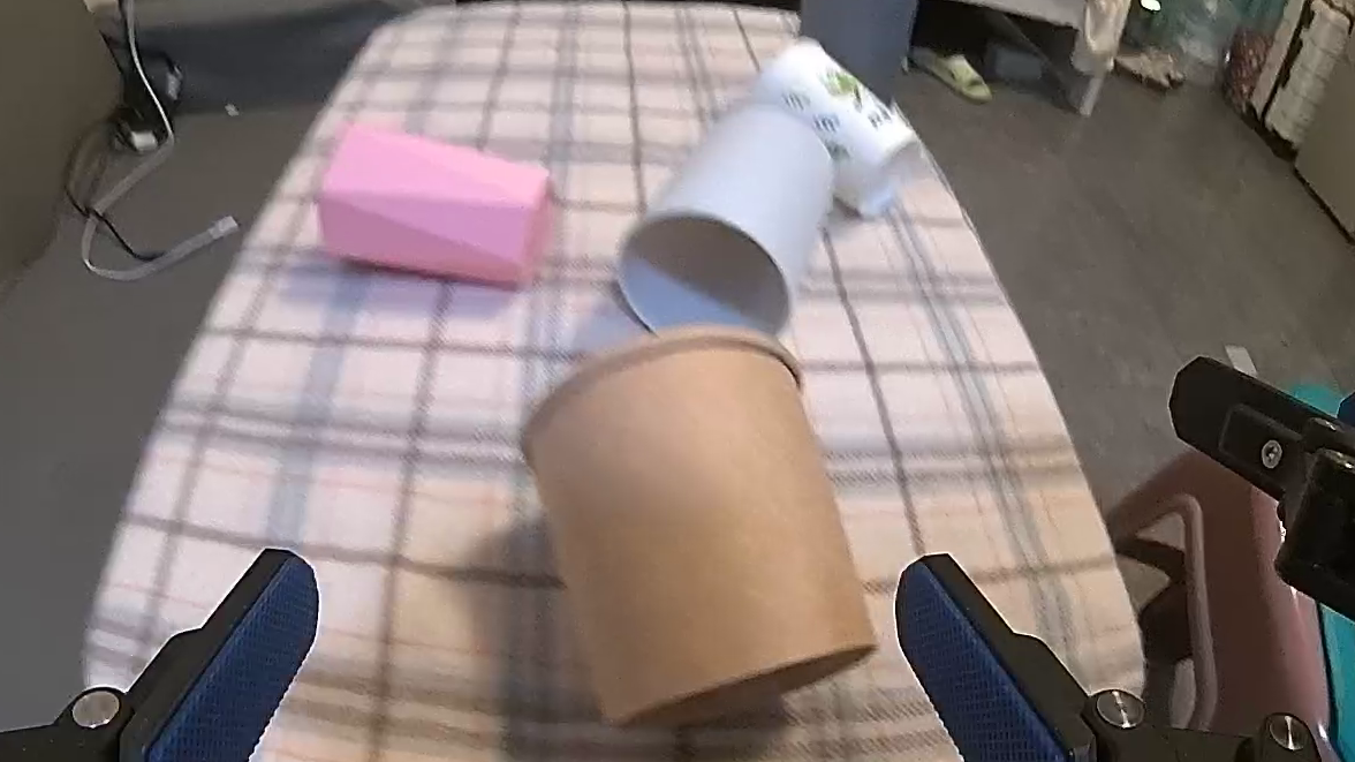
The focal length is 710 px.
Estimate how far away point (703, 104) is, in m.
0.437
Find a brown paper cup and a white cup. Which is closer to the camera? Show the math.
Brown paper cup: pixel (703, 564), depth ≈ 15.2 cm
White cup: pixel (684, 268), depth ≈ 29.1 cm
Depths: 15.2 < 29.1
Closer: brown paper cup
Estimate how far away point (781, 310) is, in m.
0.262
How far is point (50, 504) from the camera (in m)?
0.451
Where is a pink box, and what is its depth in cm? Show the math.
Pixel: (396, 200)
Edge pixels: (423, 272), (446, 144)
Apparent size = sqrt((446 - 423)^2 + (272 - 144)^2) = 130 px
Actual size ≈ 5.7 cm
Distance from the camera = focal length * actual size / apparent size = 710 * 5.7 / 130 = 31.1 cm
